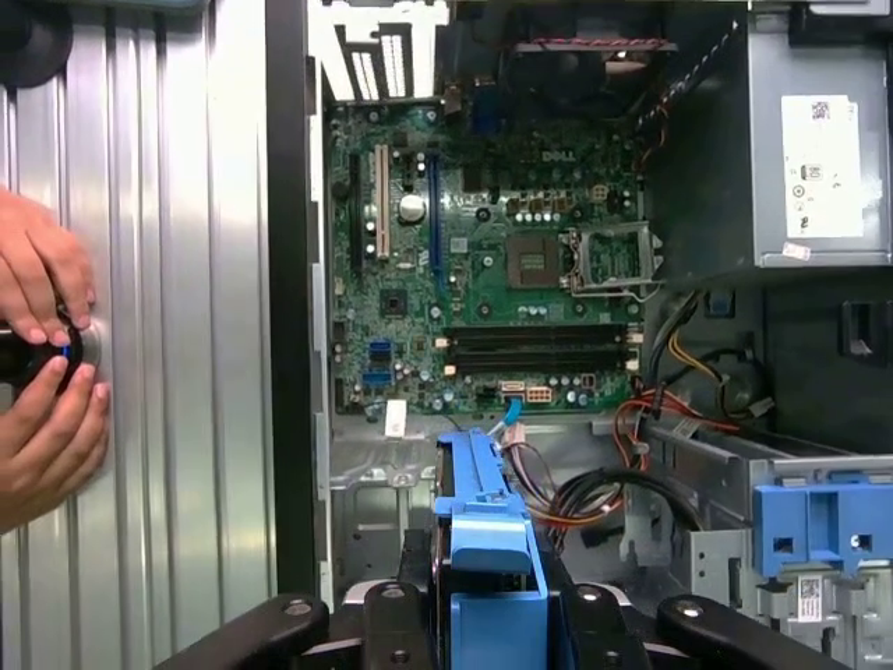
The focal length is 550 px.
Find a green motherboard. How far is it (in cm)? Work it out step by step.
Pixel: (494, 258)
Opposite edges: (489, 137), (493, 411)
Span in pixels = sqrt((493 - 489)^2 + (411 - 137)^2) = 274 px
Real span ≈ 21.6 cm
Depth = focal length * real span / span in pixels = 550 * 21.6 / 274 = 43.4 cm
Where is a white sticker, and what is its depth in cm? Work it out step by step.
Pixel: (819, 124)
Opposite edges: (818, 96), (825, 237)
Span in pixels = sqrt((825 - 818)^2 + (237 - 96)^2) = 141 px
Real span ≈ 7.8 cm
Depth = focal length * real span / span in pixels = 550 * 7.8 / 141 = 30.4 cm
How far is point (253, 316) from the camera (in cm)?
44.7
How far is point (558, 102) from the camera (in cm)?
36.6
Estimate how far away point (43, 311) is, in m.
0.395
